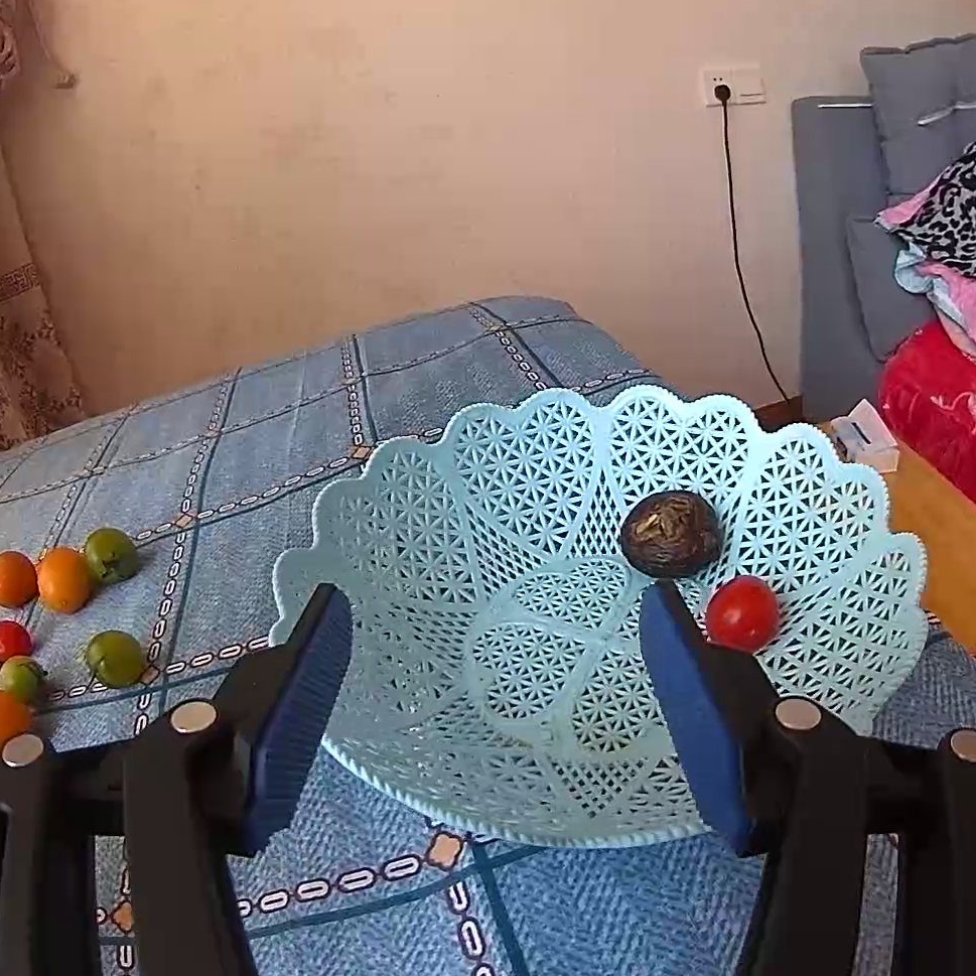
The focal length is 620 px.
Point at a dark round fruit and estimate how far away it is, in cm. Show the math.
Pixel: (672, 532)
Edges: (619, 534), (720, 534)
Size in pixels = 720 − 619 = 101 px
Actual size ≈ 4.1 cm
Distance from the camera = focal length × actual size ÷ size in pixels = 620 × 4.1 ÷ 101 = 25.2 cm
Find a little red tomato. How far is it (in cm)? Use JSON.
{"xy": [744, 613], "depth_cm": 19.4}
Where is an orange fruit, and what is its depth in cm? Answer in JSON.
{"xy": [61, 572], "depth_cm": 29.0}
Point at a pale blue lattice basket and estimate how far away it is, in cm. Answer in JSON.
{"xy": [499, 704], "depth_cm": 20.2}
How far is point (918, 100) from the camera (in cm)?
99.3
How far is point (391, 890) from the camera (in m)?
0.151
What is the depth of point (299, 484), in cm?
36.5
